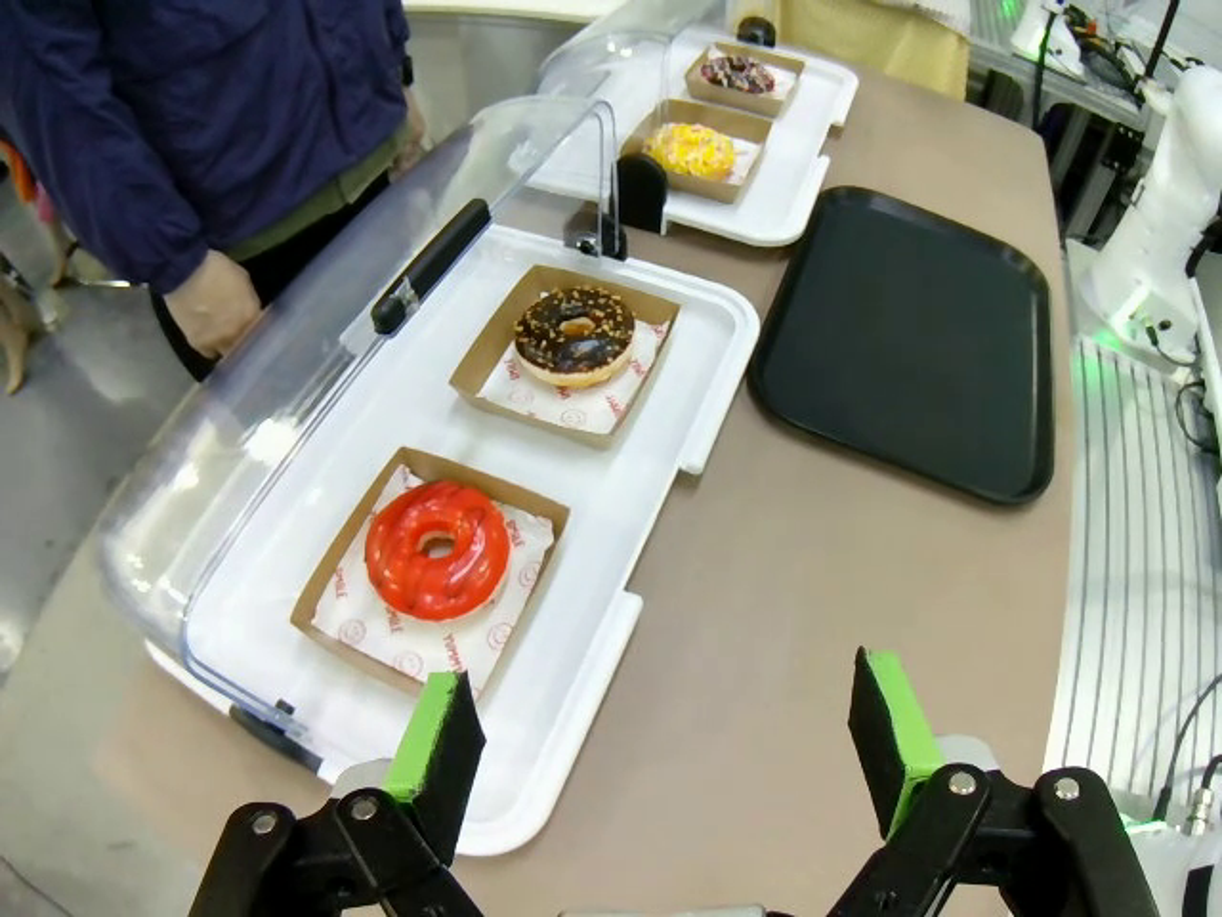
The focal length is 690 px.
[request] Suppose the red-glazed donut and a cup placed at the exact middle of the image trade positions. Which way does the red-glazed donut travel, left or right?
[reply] right
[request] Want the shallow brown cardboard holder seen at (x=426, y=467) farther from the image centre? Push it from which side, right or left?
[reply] right
